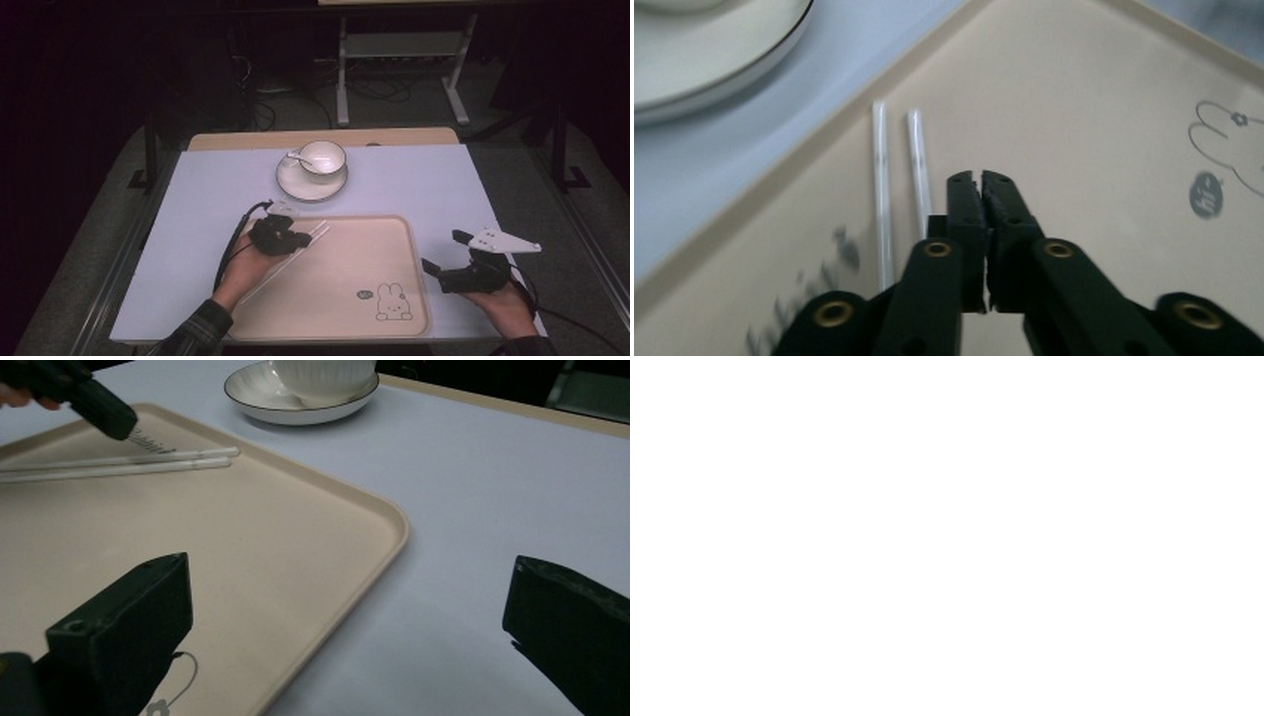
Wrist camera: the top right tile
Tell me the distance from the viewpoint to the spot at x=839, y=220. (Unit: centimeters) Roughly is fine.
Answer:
15 cm
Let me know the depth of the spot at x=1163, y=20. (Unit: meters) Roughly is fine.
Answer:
0.23 m
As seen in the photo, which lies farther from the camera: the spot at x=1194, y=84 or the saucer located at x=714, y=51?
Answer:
the spot at x=1194, y=84
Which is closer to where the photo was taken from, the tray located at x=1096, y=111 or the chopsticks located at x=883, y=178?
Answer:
the chopsticks
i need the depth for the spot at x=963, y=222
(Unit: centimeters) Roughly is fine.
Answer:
8 cm
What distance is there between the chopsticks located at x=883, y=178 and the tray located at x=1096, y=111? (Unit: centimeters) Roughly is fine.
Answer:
13 cm
